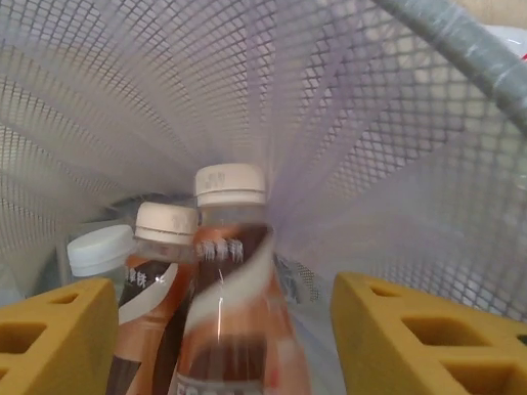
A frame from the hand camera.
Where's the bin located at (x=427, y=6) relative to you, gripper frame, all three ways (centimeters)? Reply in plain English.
Reaching the bin located at (x=427, y=6) means the fingers travel 3.7 centimeters right, 6.3 centimeters up and 0.6 centimeters forward.
